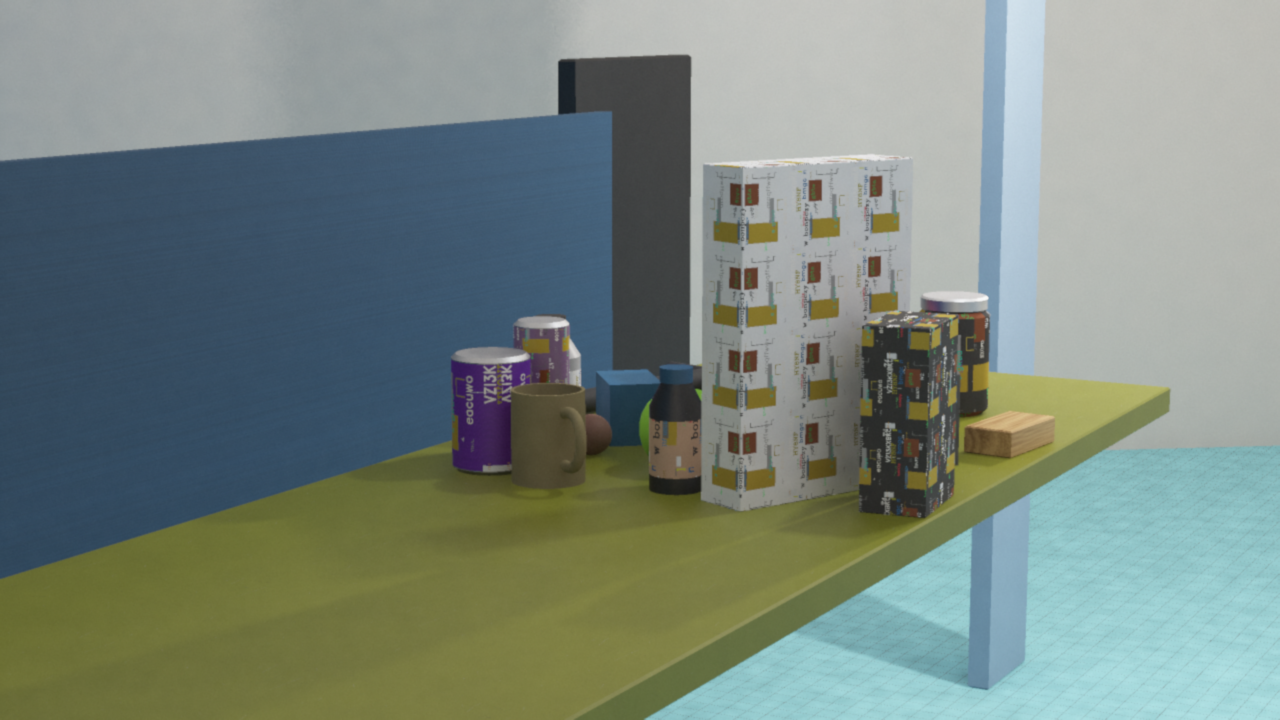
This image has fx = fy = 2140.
how far away is the box seen at (794,318) from the block seen at (624,402)
Use meters. Number only.
Answer:
0.31
depth of the block seen at (624,402)
Use meters. Number only.
Answer:
2.11
Find the real distance, not the image one, between the can seen at (485,407) and the mug seen at (548,435). Use meters. Number only.
Answer:
0.08
i need the depth for the spot at (962,416)
Use meters. Number only.
Answer:
2.26
Guess how far the mug seen at (548,435) is from the lens. Use meters. Number only.
Answer:
1.92
In this picture, how far from the camera is the spot at (61,290) in meters? Number only.
Answer:
1.93
